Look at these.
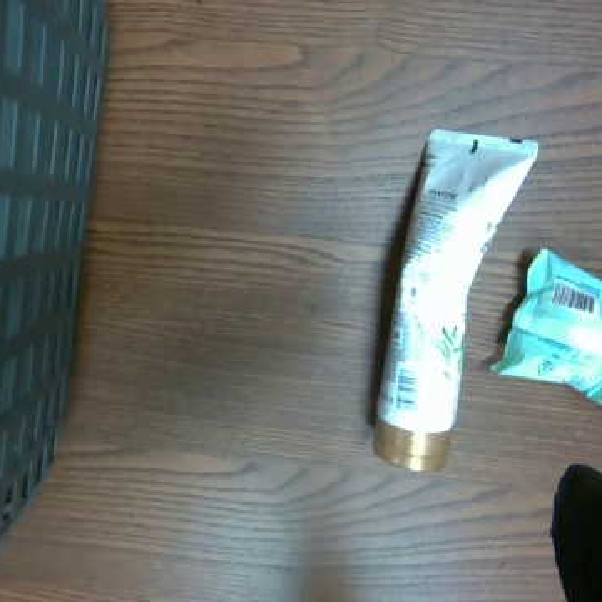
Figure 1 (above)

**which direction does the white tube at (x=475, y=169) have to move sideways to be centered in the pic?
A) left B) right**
A

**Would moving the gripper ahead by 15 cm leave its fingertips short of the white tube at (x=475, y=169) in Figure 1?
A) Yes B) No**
A

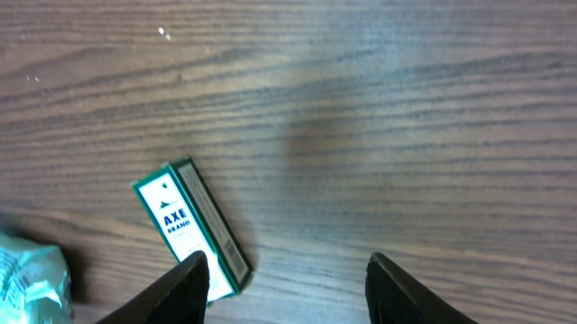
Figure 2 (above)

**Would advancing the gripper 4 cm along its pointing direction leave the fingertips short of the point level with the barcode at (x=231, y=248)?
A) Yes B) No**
A

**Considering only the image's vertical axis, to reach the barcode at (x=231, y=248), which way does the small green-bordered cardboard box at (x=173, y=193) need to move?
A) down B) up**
A

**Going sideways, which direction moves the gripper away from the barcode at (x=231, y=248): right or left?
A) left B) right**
B

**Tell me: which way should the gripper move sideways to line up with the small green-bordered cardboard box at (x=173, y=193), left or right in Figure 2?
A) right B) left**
B

